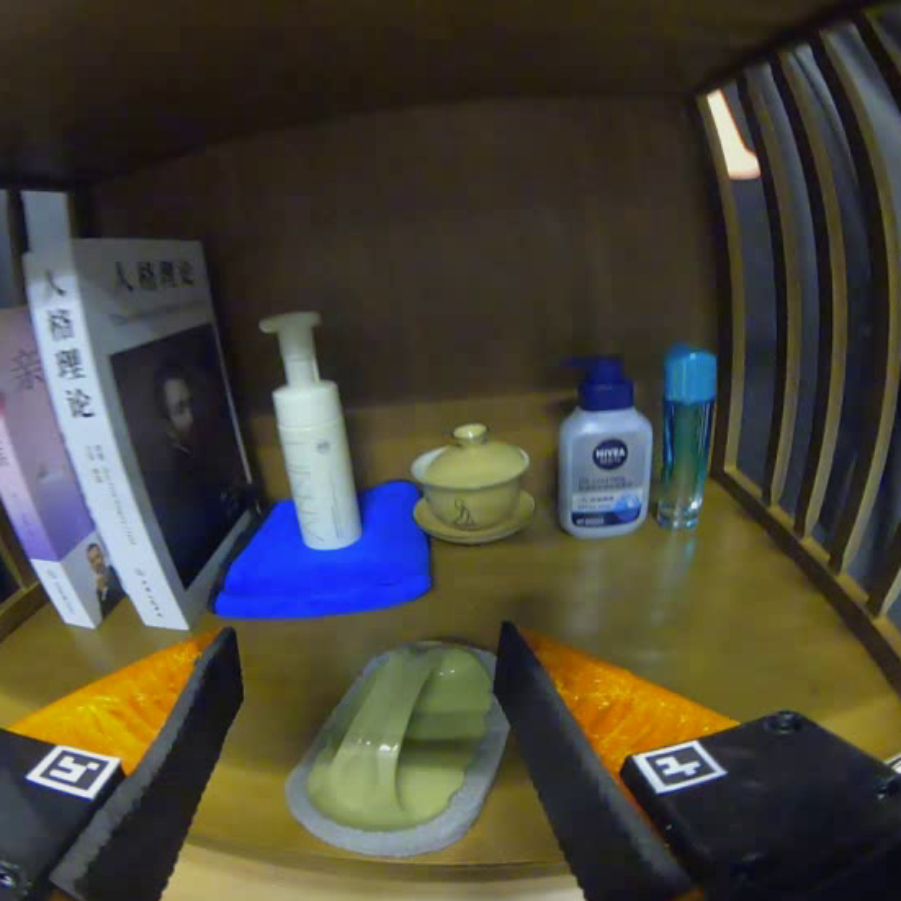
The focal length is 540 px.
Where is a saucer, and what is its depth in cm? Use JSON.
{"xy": [439, 530], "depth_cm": 35.9}
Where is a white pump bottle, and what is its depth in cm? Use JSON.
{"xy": [308, 399], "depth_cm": 33.5}
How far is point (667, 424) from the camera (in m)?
0.316
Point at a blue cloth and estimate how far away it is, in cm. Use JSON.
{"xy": [286, 582], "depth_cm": 31.4}
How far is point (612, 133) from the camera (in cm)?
32.1
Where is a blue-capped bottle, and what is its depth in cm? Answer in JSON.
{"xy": [605, 432], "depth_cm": 31.3}
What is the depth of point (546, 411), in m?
0.411
